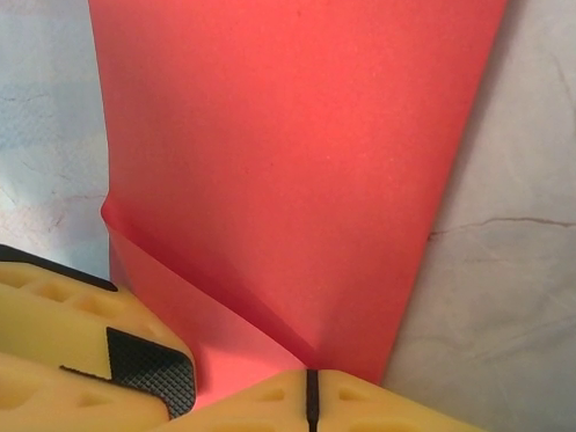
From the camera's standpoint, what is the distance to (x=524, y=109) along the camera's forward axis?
6.0 cm

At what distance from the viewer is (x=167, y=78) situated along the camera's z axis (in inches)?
4.07

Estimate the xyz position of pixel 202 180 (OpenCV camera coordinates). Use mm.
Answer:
(-19, -8, 105)

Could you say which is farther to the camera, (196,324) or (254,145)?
(196,324)

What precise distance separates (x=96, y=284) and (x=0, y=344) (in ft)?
0.087

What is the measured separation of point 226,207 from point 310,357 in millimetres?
37

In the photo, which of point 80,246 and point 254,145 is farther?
point 80,246

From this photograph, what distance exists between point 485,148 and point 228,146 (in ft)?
0.171

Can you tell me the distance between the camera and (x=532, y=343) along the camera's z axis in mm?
67

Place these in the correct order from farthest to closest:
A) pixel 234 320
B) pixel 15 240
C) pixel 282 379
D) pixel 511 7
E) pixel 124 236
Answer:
pixel 15 240 → pixel 124 236 → pixel 234 320 → pixel 282 379 → pixel 511 7

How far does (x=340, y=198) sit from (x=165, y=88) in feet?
0.168

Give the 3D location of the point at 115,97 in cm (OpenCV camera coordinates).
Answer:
(-4.5, -3.1, 12.1)

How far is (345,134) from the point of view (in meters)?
0.077

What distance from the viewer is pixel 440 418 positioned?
0.222ft

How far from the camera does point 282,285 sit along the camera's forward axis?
0.317 ft

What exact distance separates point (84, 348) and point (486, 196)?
0.314 feet

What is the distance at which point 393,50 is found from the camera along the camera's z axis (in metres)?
0.068

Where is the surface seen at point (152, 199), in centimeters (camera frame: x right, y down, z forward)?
(-3.5, -0.4, 12.1)

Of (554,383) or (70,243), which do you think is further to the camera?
(70,243)

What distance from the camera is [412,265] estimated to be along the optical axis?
0.250 ft

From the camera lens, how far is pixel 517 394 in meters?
0.070

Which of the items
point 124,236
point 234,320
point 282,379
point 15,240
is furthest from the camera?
point 15,240
